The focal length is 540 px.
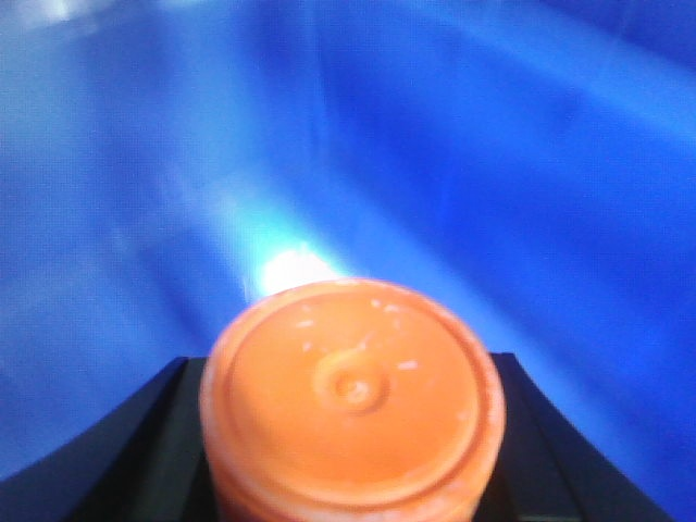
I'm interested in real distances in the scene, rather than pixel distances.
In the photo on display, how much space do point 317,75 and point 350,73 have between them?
34 mm

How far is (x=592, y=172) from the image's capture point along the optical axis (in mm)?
231

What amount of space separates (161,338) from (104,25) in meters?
0.176

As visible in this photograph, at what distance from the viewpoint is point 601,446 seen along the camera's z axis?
27.4cm

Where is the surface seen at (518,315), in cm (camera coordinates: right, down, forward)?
(10.4, 4.6, 30.5)

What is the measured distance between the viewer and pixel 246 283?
341 mm

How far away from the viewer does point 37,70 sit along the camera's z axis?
276mm

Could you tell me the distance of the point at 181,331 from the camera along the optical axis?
320 mm

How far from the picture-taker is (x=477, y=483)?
0.233 feet

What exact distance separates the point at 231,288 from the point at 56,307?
10.8cm

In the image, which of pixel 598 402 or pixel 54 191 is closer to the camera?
pixel 598 402

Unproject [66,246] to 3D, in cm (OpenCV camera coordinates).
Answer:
(-17.5, 0.7, 35.0)

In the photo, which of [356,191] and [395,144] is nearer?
[395,144]

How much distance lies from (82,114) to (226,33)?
0.098 m

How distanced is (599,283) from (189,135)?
0.262 meters

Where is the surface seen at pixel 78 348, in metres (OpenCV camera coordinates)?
(-0.151, 0.066, 0.316)

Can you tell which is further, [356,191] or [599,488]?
[356,191]

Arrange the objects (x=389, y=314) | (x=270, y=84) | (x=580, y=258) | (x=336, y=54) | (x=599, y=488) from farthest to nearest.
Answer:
(x=270, y=84) > (x=336, y=54) > (x=580, y=258) > (x=389, y=314) > (x=599, y=488)

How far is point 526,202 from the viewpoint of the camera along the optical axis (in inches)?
10.80

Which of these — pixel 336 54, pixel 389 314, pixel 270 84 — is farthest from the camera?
pixel 270 84

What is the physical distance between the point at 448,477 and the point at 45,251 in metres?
0.337

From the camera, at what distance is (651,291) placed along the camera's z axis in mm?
232

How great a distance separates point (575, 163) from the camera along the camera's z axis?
0.777 ft
